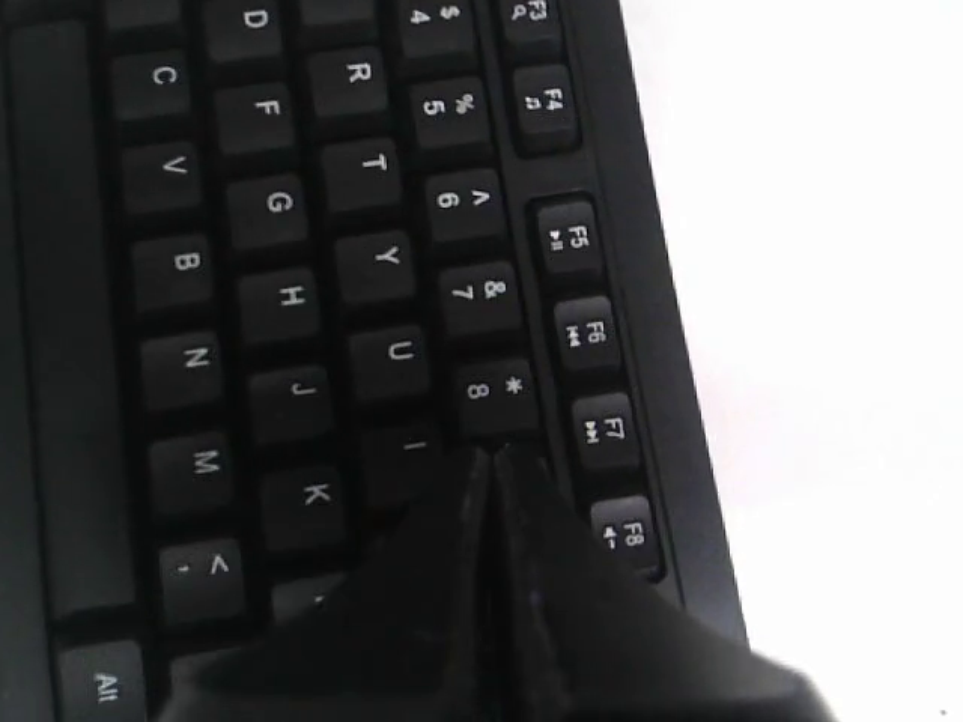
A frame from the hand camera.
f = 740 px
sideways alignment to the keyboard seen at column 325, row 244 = Left by 3.0 cm.
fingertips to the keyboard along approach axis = 3.7 cm.
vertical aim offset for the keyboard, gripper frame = Up by 4.0 cm.
